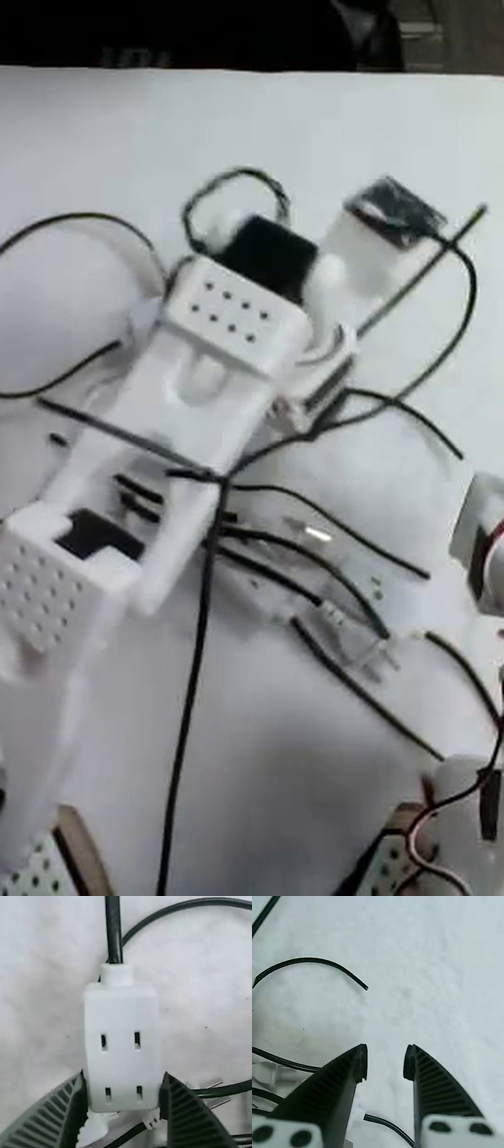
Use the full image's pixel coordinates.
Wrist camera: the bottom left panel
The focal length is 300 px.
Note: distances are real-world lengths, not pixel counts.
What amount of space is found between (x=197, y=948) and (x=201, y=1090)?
0.073 metres

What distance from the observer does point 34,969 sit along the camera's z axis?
16.2 centimetres

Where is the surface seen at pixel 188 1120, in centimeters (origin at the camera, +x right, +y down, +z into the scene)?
(2.0, 3.1, 9.6)

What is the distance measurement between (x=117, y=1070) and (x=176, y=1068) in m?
0.081

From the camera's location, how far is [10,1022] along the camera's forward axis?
0.171 metres

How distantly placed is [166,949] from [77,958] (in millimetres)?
47

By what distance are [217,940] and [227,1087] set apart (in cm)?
7.6

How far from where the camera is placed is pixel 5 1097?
186mm

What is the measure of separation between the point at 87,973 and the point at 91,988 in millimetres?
64

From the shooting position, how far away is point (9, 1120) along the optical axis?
19.1cm

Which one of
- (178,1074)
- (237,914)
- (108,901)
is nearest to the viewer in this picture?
(108,901)

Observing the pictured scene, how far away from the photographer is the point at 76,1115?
0.340 feet

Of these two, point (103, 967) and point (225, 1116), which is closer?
point (103, 967)

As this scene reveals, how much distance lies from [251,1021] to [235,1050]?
19 mm

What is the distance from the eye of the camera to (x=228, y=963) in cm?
16.1

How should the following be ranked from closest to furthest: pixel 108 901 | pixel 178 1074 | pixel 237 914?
pixel 108 901
pixel 237 914
pixel 178 1074

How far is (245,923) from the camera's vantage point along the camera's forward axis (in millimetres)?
155

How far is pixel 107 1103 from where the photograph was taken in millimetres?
111

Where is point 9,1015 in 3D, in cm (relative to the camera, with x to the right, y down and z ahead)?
(-6.6, -0.4, 17.0)

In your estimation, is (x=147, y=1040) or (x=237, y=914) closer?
(x=147, y=1040)

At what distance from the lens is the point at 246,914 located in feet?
0.505

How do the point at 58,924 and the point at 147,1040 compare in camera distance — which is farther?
the point at 58,924

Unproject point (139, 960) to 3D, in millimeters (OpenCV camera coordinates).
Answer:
(7, -32, 161)
